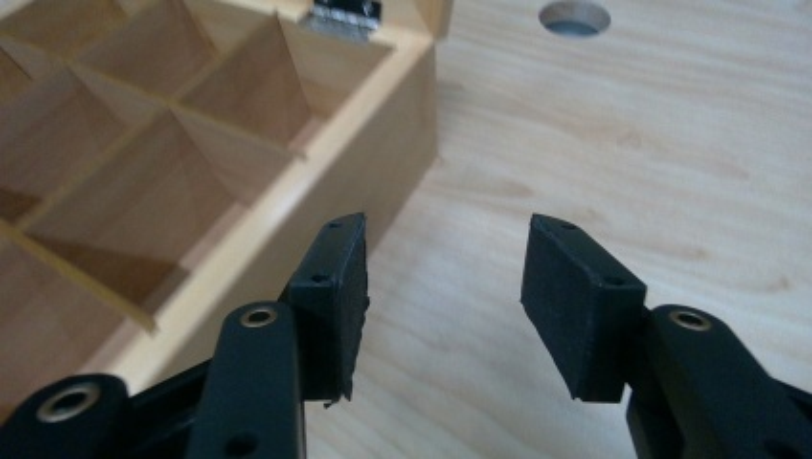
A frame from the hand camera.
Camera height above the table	17.9 centimetres
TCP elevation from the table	8.0 centimetres
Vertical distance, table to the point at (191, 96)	6.9 centimetres
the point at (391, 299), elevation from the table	0.0 centimetres
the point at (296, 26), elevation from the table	7.1 centimetres
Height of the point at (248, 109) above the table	4.5 centimetres
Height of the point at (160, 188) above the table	4.7 centimetres
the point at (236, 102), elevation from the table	5.2 centimetres
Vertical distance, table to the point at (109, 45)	6.9 centimetres
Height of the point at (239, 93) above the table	5.5 centimetres
